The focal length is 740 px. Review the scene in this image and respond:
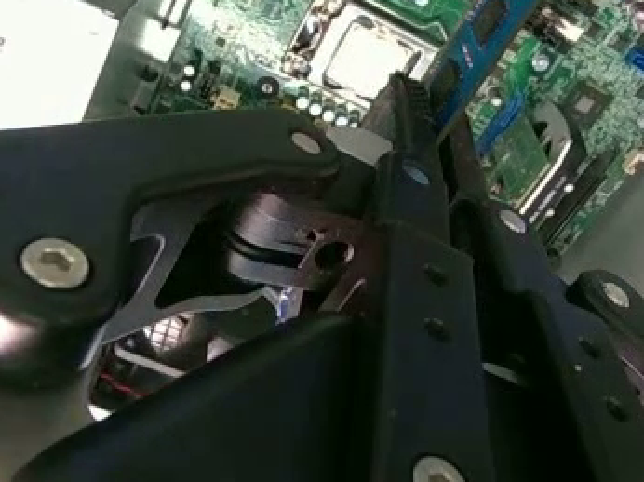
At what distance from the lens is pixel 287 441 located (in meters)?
0.074

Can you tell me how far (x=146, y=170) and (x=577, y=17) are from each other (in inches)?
11.16

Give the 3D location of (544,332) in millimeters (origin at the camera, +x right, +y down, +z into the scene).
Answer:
(29, 12, 97)

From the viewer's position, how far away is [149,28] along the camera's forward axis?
0.358 meters

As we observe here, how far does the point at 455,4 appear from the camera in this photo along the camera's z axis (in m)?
0.338

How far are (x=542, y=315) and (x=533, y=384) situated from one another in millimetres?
10

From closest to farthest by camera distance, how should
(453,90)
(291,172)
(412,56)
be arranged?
(291,172), (453,90), (412,56)

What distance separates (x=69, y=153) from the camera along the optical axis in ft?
0.297

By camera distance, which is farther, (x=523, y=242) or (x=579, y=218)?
(x=579, y=218)

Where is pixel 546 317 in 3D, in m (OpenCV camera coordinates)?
(0.031, 0.010, 0.100)

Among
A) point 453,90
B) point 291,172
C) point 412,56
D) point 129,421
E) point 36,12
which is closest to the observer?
point 129,421

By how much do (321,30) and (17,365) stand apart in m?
0.295

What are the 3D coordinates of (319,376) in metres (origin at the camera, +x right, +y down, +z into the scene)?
(0.000, 0.015, 0.083)

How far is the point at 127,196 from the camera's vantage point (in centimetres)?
8.9

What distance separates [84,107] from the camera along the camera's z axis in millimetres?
223

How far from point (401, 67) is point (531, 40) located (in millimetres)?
65

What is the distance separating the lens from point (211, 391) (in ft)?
0.248

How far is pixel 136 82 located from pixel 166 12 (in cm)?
4.2

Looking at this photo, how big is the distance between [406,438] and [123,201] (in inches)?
1.67

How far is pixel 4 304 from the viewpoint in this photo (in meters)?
0.071

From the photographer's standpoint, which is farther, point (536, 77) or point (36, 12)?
point (536, 77)

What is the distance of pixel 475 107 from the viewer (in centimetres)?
36.8

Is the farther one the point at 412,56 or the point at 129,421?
the point at 412,56
